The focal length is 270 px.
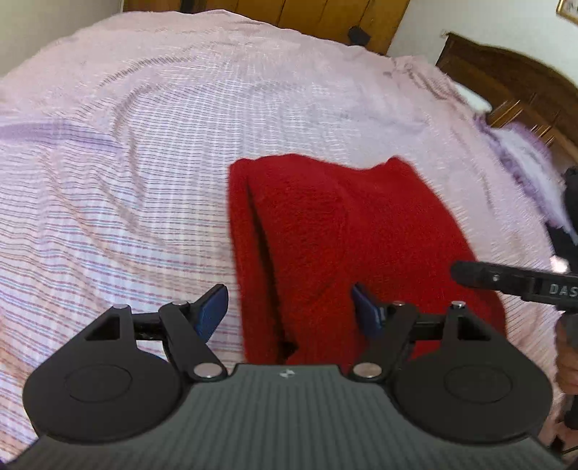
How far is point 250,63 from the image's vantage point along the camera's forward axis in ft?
1.65

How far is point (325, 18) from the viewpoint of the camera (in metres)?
2.03

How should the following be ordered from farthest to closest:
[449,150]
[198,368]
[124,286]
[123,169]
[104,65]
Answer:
[449,150] > [104,65] > [123,169] > [124,286] > [198,368]

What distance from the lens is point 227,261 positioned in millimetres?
221

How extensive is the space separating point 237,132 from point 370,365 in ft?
1.12

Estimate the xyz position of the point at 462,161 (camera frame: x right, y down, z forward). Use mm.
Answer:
(388, -149, 505)

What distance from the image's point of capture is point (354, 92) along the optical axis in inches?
20.86

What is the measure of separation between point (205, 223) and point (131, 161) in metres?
0.12

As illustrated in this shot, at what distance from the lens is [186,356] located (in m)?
0.07

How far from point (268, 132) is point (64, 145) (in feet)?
0.90

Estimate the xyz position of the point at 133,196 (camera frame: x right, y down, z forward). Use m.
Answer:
(-0.152, -0.031, 0.233)

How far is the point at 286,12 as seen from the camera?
1974 mm

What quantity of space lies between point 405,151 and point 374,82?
369 millimetres

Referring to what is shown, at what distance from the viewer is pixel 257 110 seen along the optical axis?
15.61 inches

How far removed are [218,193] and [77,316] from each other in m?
0.18

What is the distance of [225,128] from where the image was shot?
0.34 meters

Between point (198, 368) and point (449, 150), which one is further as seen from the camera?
point (449, 150)

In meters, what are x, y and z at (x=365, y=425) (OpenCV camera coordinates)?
(0.016, 0.040, 0.043)

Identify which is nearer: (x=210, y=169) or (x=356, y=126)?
(x=210, y=169)

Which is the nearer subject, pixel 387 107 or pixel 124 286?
pixel 124 286

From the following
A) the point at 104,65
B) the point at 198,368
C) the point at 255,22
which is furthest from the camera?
the point at 255,22

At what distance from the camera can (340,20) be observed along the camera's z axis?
6.703 feet

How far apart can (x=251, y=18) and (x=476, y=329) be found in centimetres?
284.1
